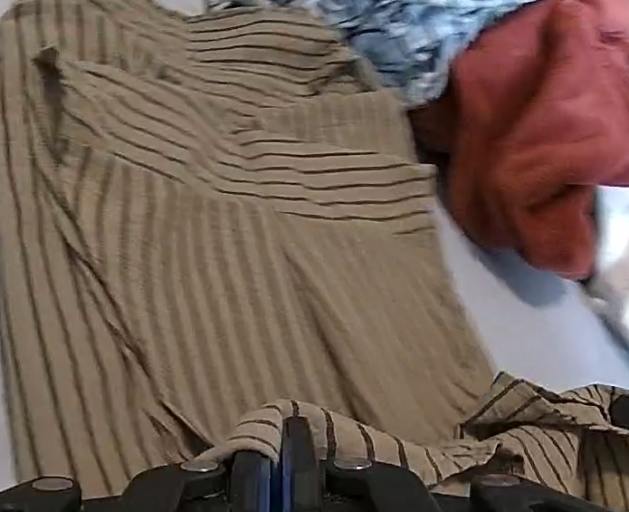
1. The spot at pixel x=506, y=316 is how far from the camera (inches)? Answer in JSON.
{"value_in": 20.8}
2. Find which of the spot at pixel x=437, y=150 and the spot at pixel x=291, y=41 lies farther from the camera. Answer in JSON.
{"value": "spot at pixel x=437, y=150"}
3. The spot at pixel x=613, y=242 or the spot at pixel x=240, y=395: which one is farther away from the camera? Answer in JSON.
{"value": "spot at pixel x=613, y=242"}
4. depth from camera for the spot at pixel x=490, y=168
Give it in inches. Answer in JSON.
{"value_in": 21.4}
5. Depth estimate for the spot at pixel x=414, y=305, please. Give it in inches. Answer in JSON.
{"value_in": 15.3}
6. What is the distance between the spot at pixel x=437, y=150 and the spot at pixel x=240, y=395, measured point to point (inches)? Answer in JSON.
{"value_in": 15.6}
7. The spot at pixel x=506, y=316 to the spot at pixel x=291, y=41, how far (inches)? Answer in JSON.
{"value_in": 10.7}
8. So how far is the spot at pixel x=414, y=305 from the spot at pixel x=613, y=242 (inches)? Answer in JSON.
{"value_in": 15.8}
